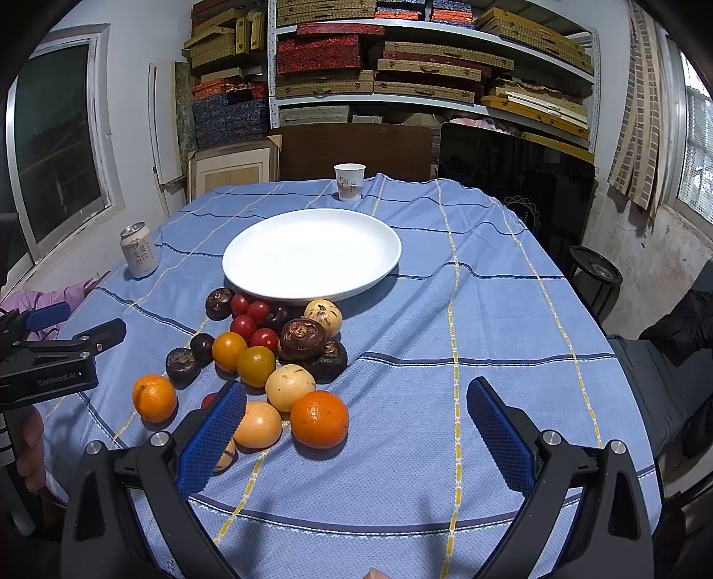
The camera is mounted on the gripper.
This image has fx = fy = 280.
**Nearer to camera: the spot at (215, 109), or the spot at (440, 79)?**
The spot at (440, 79).

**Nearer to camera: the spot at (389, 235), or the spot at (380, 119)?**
The spot at (389, 235).

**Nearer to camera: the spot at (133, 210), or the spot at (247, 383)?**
The spot at (247, 383).

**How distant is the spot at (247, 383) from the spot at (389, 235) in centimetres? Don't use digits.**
Twenty-nine centimetres.

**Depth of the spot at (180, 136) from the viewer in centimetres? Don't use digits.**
One hundred twenty-three centimetres.

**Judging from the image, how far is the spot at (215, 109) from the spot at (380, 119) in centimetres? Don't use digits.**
One hundred five centimetres.

